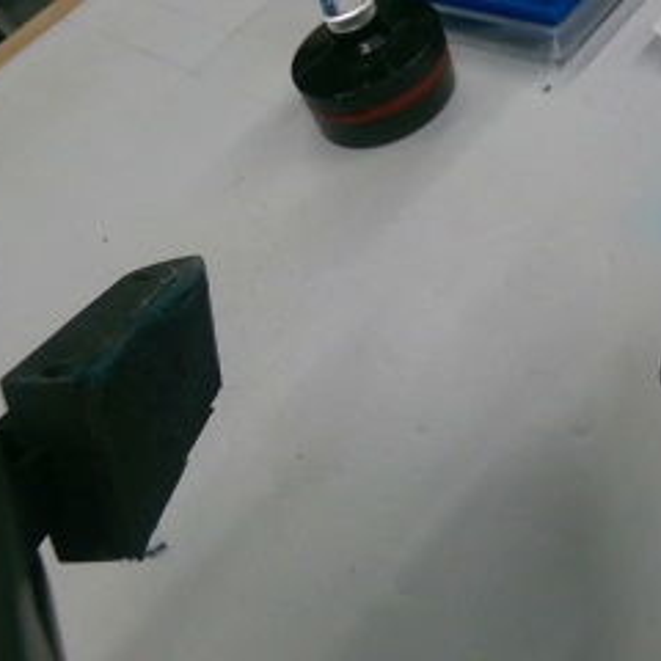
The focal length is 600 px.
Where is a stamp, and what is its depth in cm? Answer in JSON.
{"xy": [373, 75], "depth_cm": 18.4}
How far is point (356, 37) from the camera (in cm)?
18.6
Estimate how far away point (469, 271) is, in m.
0.162
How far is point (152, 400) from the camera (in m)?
0.082
